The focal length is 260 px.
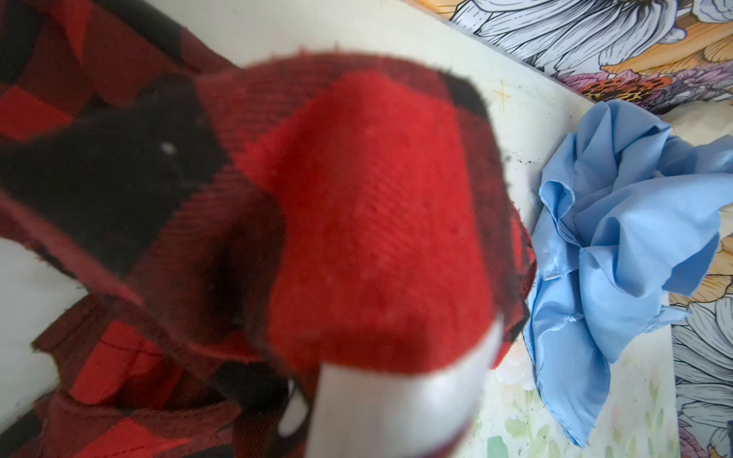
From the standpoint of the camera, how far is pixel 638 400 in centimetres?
46.3

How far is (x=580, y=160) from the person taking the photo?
362 mm

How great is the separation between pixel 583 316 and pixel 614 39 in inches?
13.87

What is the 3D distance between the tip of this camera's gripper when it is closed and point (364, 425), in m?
0.052

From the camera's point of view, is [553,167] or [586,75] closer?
[553,167]

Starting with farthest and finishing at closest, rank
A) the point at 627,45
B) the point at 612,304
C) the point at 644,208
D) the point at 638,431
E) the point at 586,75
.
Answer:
the point at 638,431, the point at 586,75, the point at 627,45, the point at 612,304, the point at 644,208

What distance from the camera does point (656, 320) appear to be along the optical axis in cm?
34.5

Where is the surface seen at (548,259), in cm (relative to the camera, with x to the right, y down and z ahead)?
(21.7, 4.1, 29.5)

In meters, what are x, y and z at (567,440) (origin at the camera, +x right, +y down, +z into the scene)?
(0.281, 0.276, 0.346)

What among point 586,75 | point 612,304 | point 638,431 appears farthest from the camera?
point 638,431

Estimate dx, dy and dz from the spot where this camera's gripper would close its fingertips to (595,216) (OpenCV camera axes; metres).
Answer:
(0.297, -0.056, 0.227)

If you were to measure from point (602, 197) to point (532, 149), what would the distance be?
0.317 feet

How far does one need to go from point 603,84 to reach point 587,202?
239mm

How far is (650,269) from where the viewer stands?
26.9cm

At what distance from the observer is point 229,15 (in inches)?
6.89

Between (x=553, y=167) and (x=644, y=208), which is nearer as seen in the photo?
(x=644, y=208)

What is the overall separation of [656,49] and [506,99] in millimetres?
245

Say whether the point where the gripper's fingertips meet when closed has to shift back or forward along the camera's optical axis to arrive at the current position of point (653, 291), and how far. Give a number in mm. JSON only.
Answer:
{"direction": "forward", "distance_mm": 175}

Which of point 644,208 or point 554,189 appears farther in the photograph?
point 554,189

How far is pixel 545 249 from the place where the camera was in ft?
0.980

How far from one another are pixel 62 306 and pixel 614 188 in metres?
0.511

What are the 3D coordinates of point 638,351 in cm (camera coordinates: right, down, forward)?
(51.8, 22.6, 47.5)

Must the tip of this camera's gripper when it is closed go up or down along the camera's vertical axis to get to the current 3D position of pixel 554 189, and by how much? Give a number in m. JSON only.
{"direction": "up", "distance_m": 0.089}

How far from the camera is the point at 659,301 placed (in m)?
0.307

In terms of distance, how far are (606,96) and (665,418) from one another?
608 millimetres

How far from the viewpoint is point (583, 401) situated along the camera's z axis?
35.4 cm

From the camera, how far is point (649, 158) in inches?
11.94
